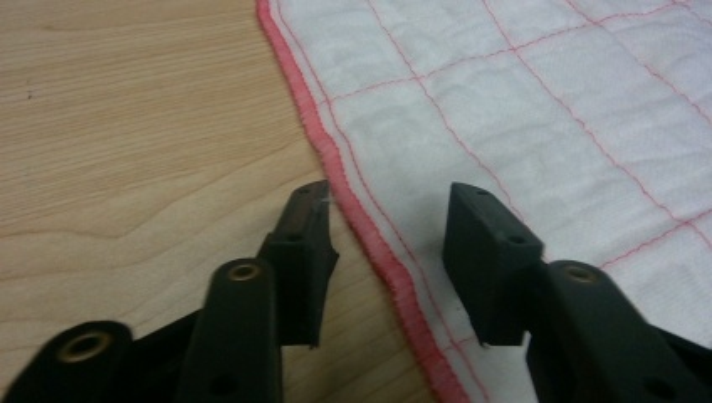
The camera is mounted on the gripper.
[INFO] the hem near (370, 227) camera depth: 11.4cm
[INFO] the spot at pixel (484, 269) ↔ the hem near (370, 227) distance: 4.7cm
[INFO] true distance the spot at pixel (187, 34) to the spot at pixel (210, 62): 2.2cm
